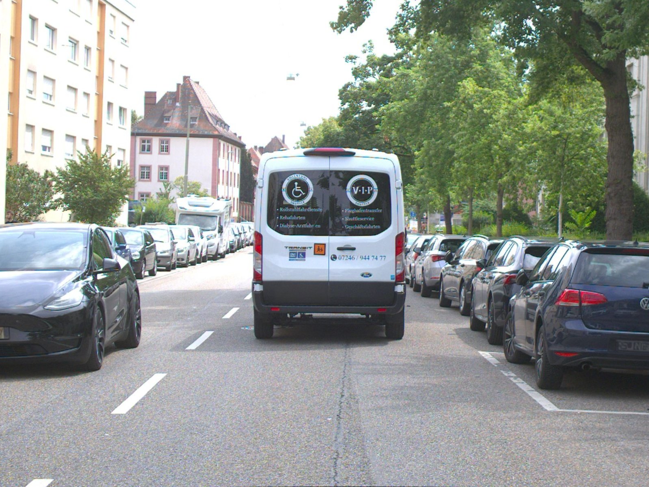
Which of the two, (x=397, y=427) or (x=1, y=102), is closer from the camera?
(x=397, y=427)

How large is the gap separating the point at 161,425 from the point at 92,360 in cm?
537

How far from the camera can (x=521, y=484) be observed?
8.48m

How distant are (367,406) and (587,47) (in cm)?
2371

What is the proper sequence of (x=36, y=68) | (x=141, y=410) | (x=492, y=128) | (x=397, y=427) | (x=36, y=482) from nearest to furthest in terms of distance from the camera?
(x=36, y=482) < (x=397, y=427) < (x=141, y=410) < (x=492, y=128) < (x=36, y=68)

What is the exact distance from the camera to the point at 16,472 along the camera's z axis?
871cm

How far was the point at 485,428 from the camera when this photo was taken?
1066 cm

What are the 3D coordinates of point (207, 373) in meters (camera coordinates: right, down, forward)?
(-1.21, 1.33, 14.39)

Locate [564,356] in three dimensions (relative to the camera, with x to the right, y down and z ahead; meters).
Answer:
(2.19, 1.02, 12.64)

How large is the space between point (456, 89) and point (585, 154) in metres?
14.7

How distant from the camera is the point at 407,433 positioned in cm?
1033

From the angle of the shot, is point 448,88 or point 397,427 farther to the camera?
point 448,88

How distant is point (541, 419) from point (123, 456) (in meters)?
3.72

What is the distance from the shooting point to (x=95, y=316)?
14923 mm

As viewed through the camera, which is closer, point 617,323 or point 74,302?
point 617,323

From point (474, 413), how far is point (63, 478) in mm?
4159

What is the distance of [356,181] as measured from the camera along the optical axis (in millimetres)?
17177

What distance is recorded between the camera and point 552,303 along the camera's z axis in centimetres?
1349

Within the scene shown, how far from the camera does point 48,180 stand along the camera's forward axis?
63.2 meters

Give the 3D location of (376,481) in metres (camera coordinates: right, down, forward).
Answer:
(0.32, 1.44, 8.50)

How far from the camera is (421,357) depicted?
52.9ft

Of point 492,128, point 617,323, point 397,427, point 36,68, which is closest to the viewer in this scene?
point 397,427

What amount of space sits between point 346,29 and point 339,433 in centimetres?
2270
